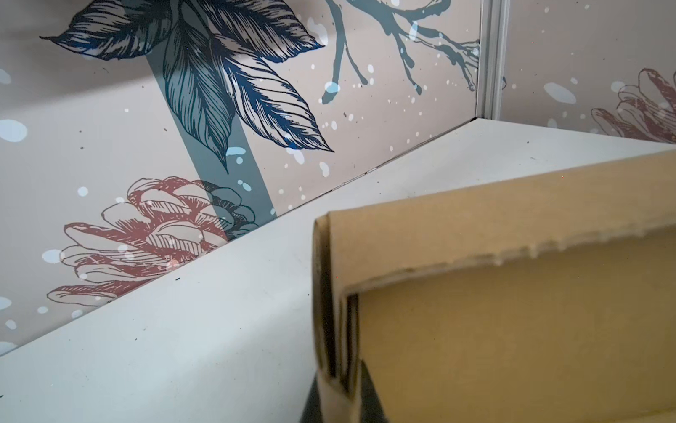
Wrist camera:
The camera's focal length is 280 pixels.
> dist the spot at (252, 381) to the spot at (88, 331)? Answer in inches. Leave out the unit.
8.9
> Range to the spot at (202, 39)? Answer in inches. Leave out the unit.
14.7
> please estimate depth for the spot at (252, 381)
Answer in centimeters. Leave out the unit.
24.1
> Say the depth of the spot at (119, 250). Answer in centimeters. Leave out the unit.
39.1
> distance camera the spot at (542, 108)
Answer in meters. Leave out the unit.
0.612
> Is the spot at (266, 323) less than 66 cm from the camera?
yes
